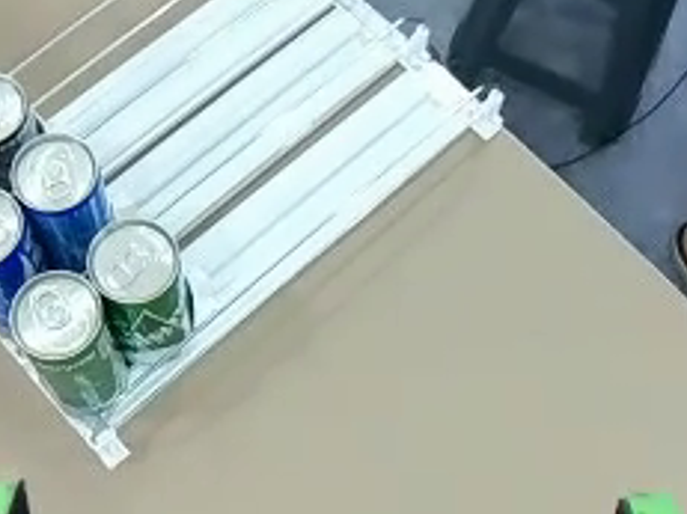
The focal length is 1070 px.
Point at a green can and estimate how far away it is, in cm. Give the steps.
Location: (135, 265)
Opposite edges: (103, 299), (182, 273)
Apparent size = √((182 - 103)² + (299 - 273)²) = 83 px
Real size ≈ 4.6 cm
Distance = focal length × real size / apparent size = 1070 × 4.6 / 83 = 59.3 cm
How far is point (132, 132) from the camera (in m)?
0.780
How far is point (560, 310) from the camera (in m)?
0.736
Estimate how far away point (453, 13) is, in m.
1.913
